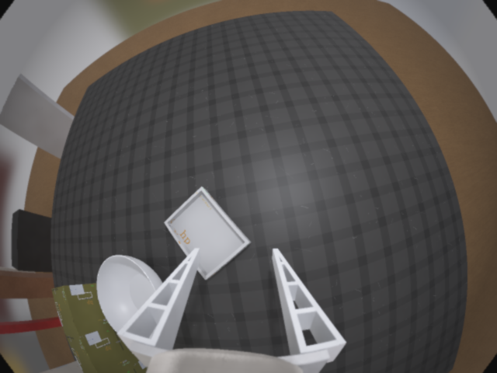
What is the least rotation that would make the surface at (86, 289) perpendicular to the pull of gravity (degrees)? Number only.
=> 90
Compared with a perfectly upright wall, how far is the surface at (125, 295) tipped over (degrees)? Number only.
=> 53
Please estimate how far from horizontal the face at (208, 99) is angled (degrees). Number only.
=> 0
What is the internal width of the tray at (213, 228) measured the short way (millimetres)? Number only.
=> 65
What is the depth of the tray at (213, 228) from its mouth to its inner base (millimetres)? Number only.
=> 10
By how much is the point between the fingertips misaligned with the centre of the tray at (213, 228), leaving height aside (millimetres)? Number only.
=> 58
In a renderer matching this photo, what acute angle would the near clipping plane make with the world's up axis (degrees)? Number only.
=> 71
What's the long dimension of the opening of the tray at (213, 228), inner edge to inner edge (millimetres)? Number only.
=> 87
